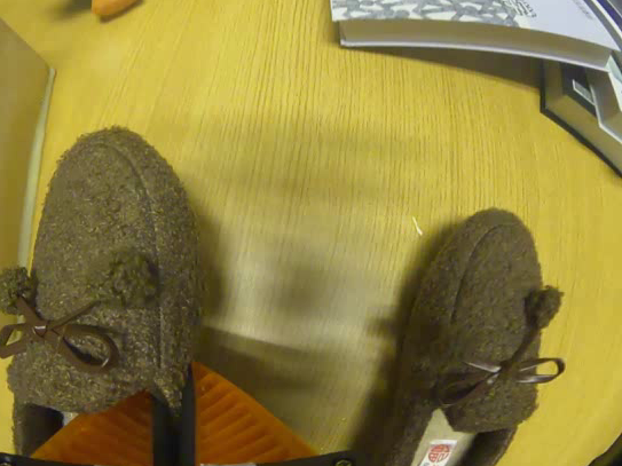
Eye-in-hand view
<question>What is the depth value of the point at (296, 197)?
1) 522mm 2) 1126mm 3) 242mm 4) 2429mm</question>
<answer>3</answer>
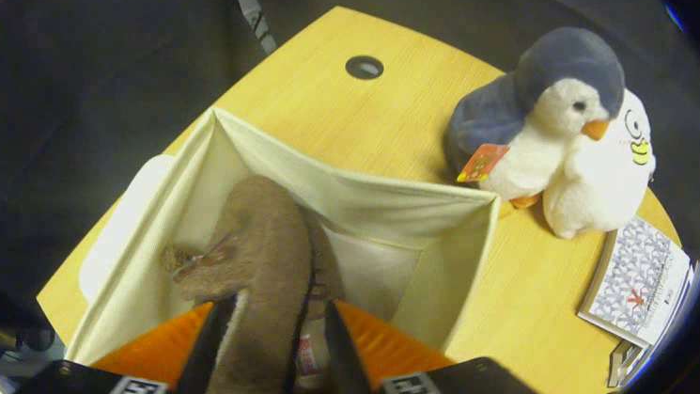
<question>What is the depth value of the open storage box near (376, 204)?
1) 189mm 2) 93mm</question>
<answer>1</answer>
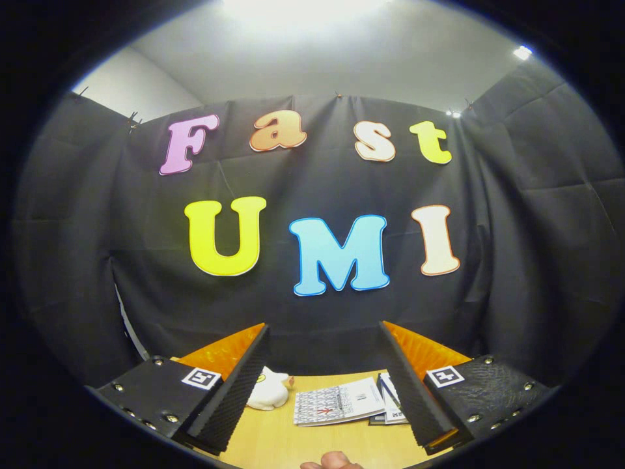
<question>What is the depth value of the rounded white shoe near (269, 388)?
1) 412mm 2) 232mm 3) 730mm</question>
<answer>1</answer>
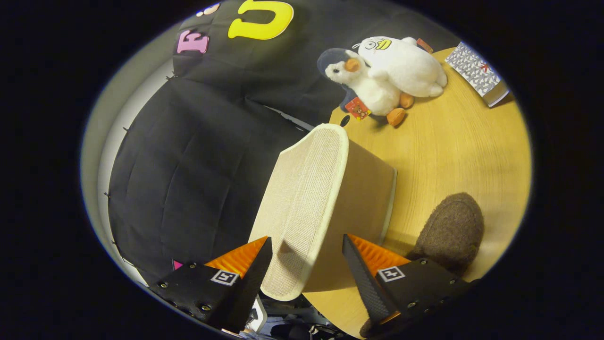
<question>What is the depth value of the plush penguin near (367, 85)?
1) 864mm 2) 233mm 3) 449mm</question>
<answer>2</answer>
